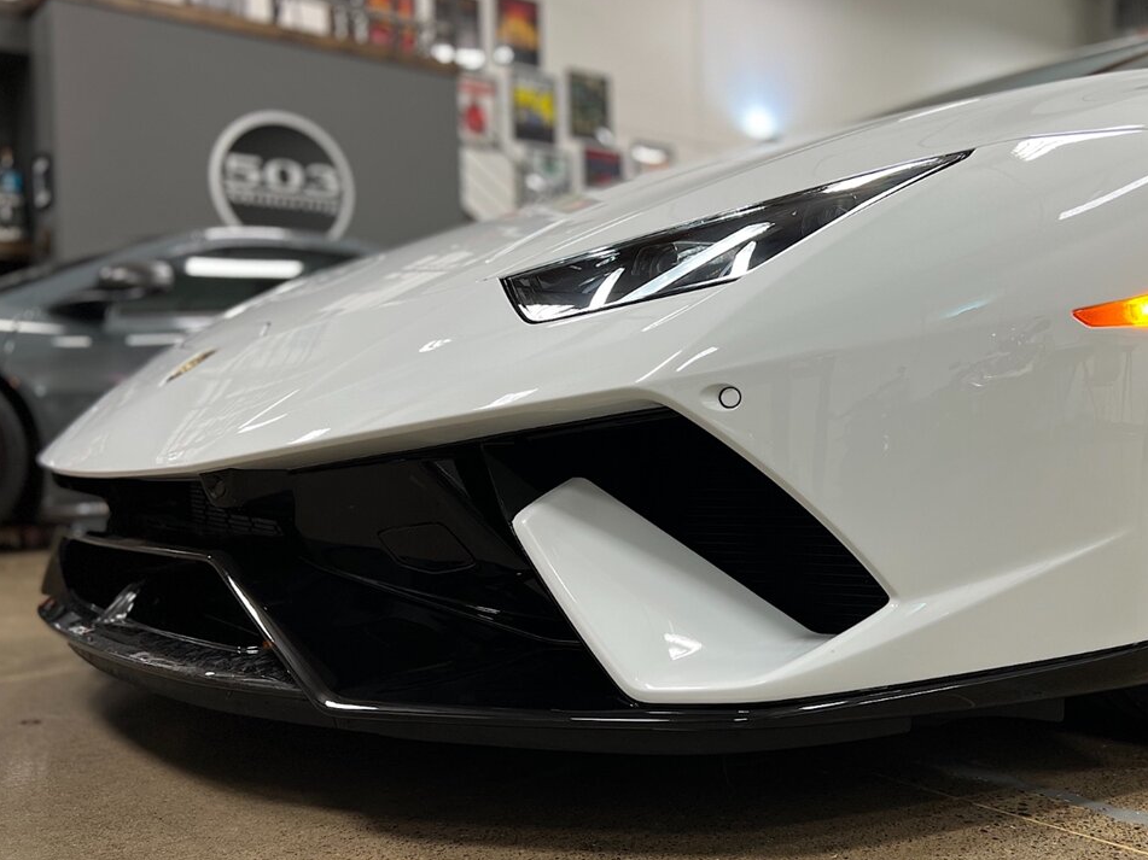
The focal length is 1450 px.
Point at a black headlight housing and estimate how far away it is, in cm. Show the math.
Location: (703, 247)
Endpoints: (518, 308), (967, 150)
Span in the image = √((967 - 518)² + (308 - 150)²) = 476 px
True span ≈ 53.6 cm
Depth = focal length · true span / span in the image = 1450 · 53.6 / 476 = 163.3 cm
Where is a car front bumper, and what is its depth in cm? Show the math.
Location: (525, 727)
Endpoints: (46, 620), (1143, 682)
Span in the image = √((1143 - 46)² + (682 - 620)²) = 1099 px
True span ≈ 121.6 cm
Depth = focal length · true span / span in the image = 1450 · 121.6 / 1099 = 160.4 cm
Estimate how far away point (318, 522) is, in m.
1.757
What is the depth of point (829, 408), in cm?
155.2
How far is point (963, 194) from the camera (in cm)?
164.3
